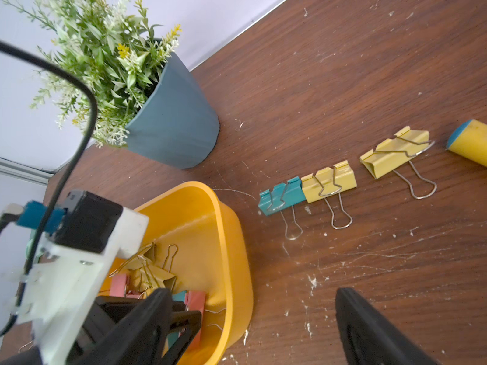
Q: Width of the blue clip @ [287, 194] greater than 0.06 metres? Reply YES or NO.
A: NO
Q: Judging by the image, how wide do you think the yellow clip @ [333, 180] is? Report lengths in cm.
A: about 2.9 centimetres
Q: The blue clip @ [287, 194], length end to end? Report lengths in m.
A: about 0.051 metres
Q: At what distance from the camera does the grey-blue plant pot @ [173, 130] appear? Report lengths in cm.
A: about 24.7 centimetres
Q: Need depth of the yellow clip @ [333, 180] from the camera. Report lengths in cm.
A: about 20.8 centimetres
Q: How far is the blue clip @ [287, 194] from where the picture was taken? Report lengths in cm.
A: about 22.4 centimetres
